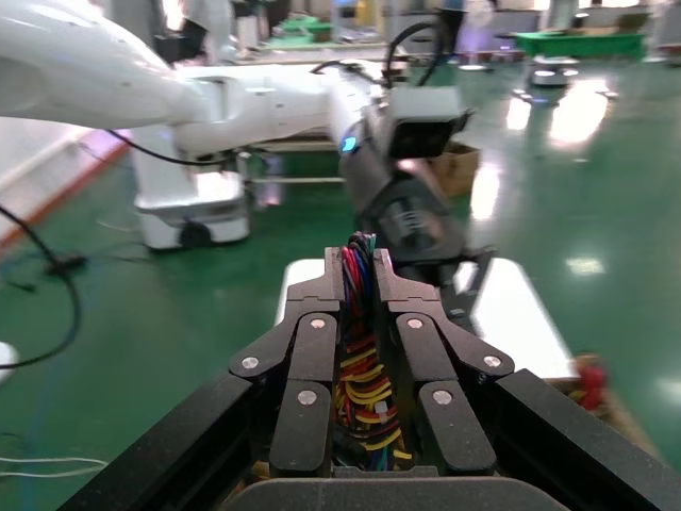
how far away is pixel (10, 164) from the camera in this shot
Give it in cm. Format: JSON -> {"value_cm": 283.6}
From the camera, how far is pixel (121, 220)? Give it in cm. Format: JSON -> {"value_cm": 301.3}
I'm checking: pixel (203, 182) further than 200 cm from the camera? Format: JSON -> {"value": true}
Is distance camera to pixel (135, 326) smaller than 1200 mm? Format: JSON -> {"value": false}
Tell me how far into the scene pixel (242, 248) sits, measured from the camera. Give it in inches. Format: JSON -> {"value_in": 105.6}
